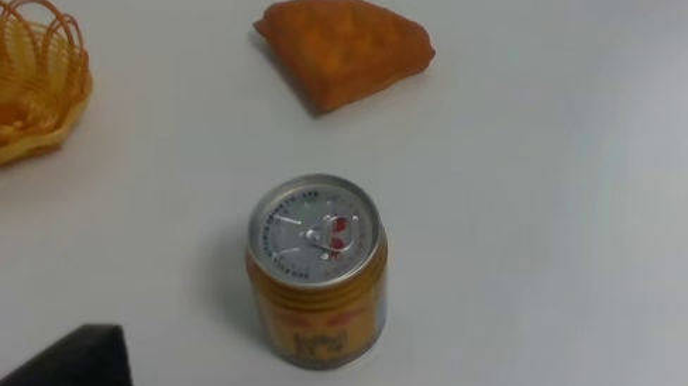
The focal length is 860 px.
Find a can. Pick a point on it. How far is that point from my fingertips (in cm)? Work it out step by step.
Where the fingertips would meet: pixel (471, 381), depth ~ 12.0 cm
Can: pixel (317, 271), depth ~ 37.3 cm
Forward = object depth - fingertip depth = 37.3 - 12.0 = 25.3 cm
Right of the fingertips ~ -6.2 cm
Down from the fingertips ~ 1.5 cm
Distance = sqrt(forward**2 + right**2 + down**2) = sqrt(25.3**2 + (-6.2)**2 + 1.5**2) = 26.1 cm
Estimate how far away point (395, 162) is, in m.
0.519
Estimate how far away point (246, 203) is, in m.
0.492
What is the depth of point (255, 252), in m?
0.376
